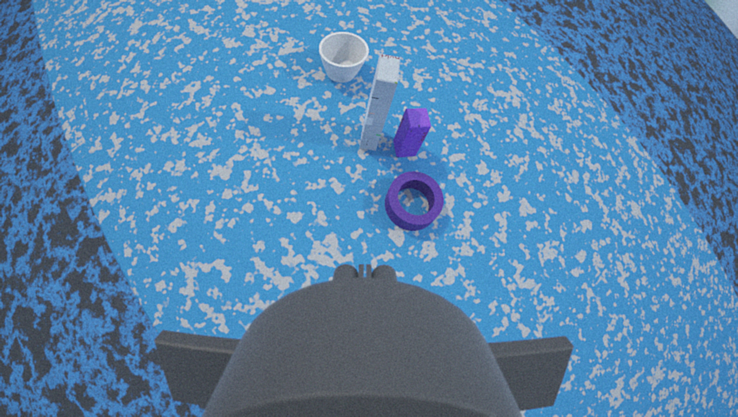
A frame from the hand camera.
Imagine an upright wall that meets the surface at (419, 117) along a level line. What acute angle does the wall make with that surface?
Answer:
90°
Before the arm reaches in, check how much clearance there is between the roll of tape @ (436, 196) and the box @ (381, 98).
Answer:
1.4 inches
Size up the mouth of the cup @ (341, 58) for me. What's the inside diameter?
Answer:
1.7 inches
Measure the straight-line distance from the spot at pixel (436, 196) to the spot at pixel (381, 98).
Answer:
3.9 inches
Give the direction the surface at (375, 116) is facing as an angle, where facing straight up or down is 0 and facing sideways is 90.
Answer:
90°
